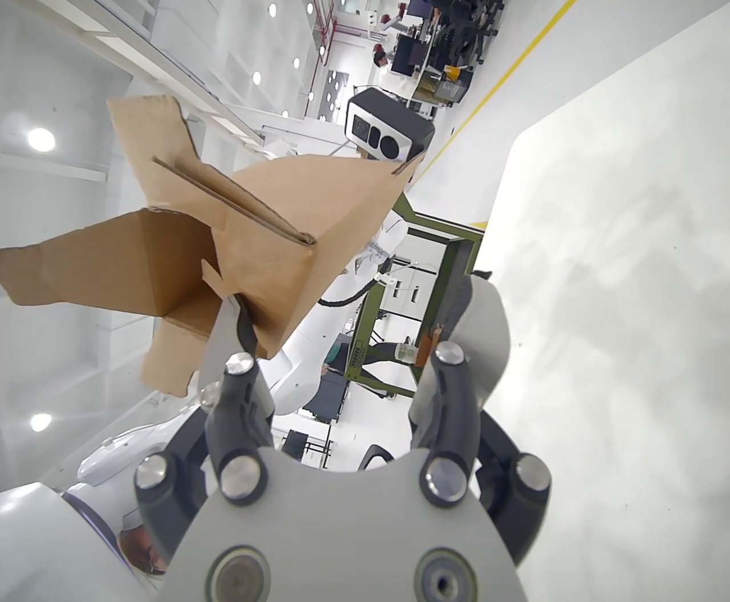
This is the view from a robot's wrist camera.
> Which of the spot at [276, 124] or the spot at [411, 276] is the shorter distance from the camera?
the spot at [411, 276]
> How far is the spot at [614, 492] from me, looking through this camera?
0.19 m
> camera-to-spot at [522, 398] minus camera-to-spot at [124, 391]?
-3.79 m
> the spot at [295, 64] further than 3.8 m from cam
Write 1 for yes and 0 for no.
1
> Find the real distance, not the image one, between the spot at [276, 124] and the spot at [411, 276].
4.63 m
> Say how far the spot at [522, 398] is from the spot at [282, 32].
7.30 m
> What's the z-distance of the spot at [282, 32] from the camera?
5.07 m
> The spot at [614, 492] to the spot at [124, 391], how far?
5.78 m
